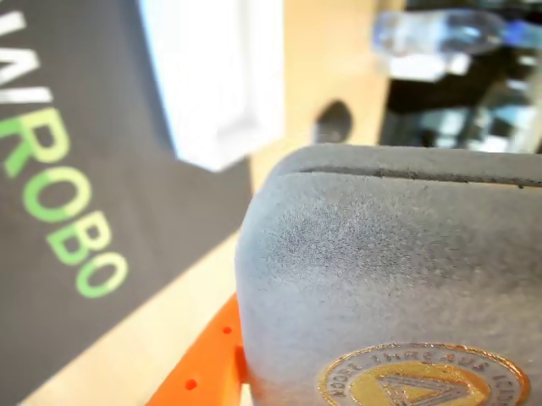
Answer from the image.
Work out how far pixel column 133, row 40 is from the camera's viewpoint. 4.8 inches.
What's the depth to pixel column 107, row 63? 4.7 inches.
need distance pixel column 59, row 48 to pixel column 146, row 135 2.3 inches.
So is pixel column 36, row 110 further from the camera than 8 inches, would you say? No.
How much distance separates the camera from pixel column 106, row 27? 4.5 inches.
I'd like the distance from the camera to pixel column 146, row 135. 5.7 inches.
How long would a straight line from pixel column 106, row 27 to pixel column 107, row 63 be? 0.7 inches.
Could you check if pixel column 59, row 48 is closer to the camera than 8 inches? Yes.
